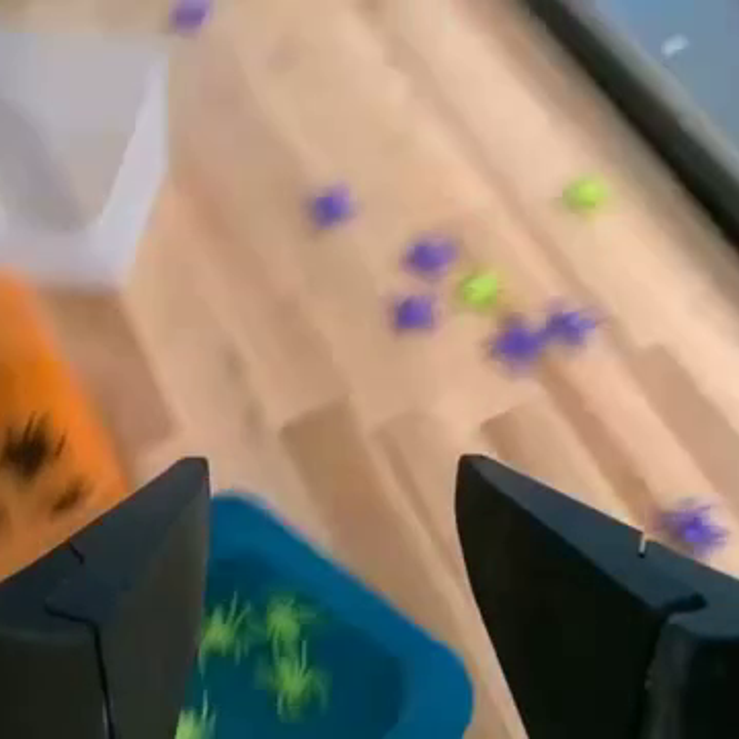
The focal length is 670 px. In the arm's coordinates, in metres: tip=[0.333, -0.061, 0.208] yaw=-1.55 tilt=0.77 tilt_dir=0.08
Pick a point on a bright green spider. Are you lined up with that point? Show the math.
Bright green spider: at (292, 678)
Going straight down, the gripper lands at: (329, 587)
Gap right in the image: about -0.017 m
Gap up in the image: about -0.035 m
Image right, in the arm's axes = (cos(yaw), sin(yaw)) = (cos(-1.55), sin(-1.55)) = (0.021, -1.000)
Image up, in the arm's axes = (-sin(yaw), cos(yaw)) = (1.000, 0.021)
Move = gap right * image right + gap up * image up = -0.017 * (0.021, -1.000) + (-0.035) * (1.000, 0.021) = (-0.035, 0.016) m
New position = tip + move = (0.333, -0.061) + (-0.035, 0.016) = (0.298, -0.045) m
Length of the move = sqrt((-0.035)^2 + 0.016^2) = 0.038 m
Lined up (within 0.02 m)? 0.038 >= 0.02, so no
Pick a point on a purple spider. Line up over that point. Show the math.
Purple spider: at (688, 524)
Going straight down, the gripper lands at: (329, 587)
Gap right in the image: about 0.173 m
Gap up in the image: about 0.032 m
Image right, in the arm's axes = (cos(yaw), sin(yaw)) = (cos(-1.55), sin(-1.55)) = (0.021, -1.000)
Image up, in the arm's axes = (-sin(yaw), cos(yaw)) = (1.000, 0.021)
Move = gap right * image right + gap up * image up = 0.173 * (0.021, -1.000) + 0.032 * (1.000, 0.021) = (0.036, -0.172) m
New position = tip + move = (0.333, -0.061) + (0.036, -0.172) = (0.369, -0.233) m
Length of the move = sqrt(0.036^2 + (-0.172)^2) = 0.176 m
Lined up already (within 0.02 m)? 0.176 >= 0.02, so no
